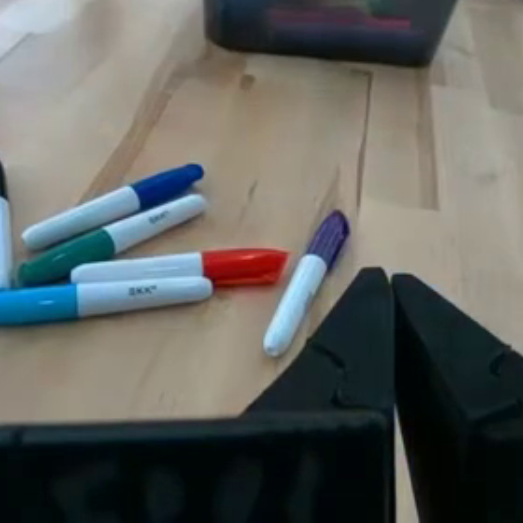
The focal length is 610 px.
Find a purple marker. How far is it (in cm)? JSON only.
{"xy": [329, 236], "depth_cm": 30.3}
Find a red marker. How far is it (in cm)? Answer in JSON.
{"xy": [230, 268], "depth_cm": 27.3}
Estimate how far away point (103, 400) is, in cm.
21.8
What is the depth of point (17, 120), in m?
0.35
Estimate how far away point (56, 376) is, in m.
0.22
